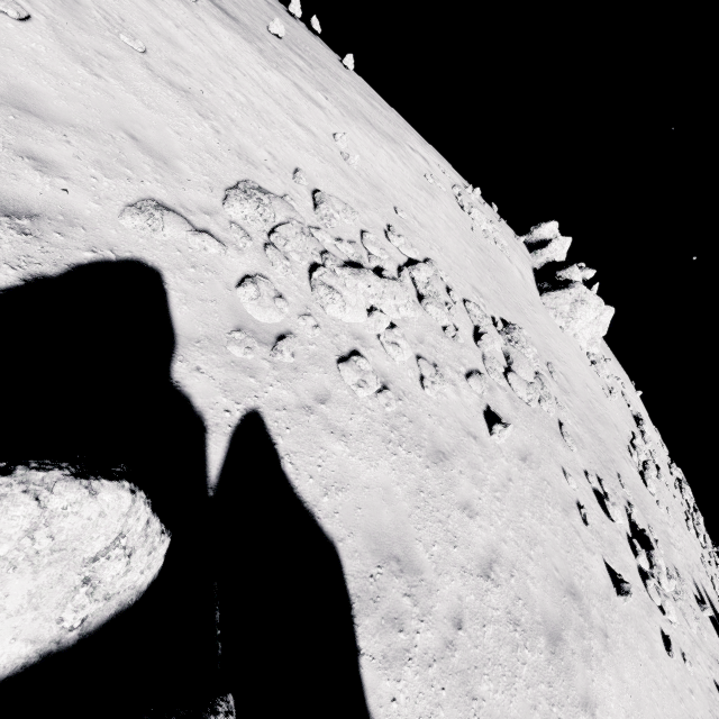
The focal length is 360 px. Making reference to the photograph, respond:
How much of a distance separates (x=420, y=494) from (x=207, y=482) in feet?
13.0

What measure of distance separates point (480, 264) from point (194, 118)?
13.0 meters

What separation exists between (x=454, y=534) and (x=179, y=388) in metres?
5.48

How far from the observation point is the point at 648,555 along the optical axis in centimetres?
1304

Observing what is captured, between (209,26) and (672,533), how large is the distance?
2982 cm

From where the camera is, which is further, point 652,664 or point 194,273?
point 652,664

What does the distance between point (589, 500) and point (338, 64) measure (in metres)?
24.1

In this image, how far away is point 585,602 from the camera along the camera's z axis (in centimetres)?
879

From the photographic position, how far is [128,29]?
8430 mm

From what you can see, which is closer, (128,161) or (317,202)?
(128,161)

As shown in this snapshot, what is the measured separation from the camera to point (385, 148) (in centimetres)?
1680

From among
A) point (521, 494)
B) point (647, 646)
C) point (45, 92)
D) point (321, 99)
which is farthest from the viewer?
point (321, 99)

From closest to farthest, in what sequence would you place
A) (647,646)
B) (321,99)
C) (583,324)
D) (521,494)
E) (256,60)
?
(521,494)
(647,646)
(256,60)
(321,99)
(583,324)

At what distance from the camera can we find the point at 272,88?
478 inches

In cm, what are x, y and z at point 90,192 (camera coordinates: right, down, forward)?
(-398, -247, 531)

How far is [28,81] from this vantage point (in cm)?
568

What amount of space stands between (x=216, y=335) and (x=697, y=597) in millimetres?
23455

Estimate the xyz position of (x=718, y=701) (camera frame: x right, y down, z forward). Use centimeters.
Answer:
(1187, 1131, 1189)

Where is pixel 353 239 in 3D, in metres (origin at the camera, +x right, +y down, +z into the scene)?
(-0.18, -3.39, 10.19)

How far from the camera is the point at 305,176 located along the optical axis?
32.5ft

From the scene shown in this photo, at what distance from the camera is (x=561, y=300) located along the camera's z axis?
72.3 feet

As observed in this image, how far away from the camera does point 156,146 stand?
22.4ft

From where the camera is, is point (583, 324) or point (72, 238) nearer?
point (72, 238)
